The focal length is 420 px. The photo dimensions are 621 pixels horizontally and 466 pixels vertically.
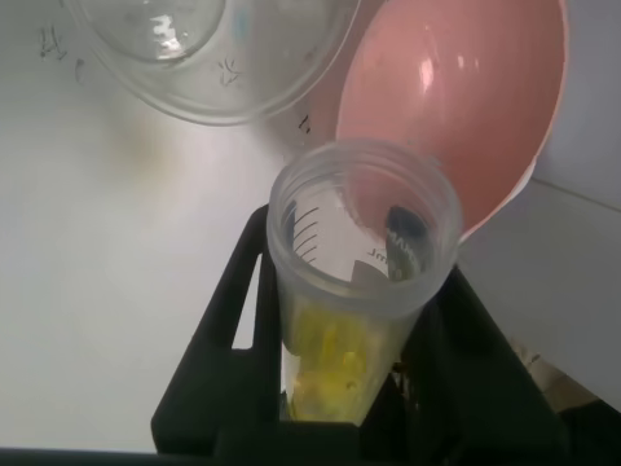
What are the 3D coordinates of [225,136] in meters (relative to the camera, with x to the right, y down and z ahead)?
(-0.048, -0.054, 0.236)

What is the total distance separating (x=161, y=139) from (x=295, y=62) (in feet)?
0.282

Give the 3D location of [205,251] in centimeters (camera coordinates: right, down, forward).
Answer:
(-6.6, 1.2, 26.3)

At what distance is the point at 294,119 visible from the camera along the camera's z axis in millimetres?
252

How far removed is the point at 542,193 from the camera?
0.415 m

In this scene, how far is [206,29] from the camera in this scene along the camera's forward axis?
205mm

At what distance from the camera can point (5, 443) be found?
0.252 m

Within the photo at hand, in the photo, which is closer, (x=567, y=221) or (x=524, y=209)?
(x=567, y=221)

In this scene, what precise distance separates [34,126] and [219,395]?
0.594ft

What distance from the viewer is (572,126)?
0.336 meters

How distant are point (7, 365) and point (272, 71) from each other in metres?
0.223

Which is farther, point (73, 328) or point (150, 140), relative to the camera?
point (73, 328)

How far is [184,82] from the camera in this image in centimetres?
21.3

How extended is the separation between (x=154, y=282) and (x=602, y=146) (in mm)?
342

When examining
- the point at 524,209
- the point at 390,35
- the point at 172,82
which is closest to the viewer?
the point at 172,82

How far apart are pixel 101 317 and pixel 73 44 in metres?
0.150

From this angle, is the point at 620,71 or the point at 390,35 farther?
the point at 620,71

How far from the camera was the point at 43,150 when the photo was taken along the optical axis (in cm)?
19.6

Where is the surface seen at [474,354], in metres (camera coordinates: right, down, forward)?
(0.031, 0.023, 0.079)

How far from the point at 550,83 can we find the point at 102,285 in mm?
281

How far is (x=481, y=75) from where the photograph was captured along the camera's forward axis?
0.258 metres

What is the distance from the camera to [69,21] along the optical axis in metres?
0.180

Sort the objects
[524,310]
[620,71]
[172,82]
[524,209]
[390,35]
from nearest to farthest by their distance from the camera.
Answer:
[172,82] < [390,35] < [620,71] < [524,209] < [524,310]
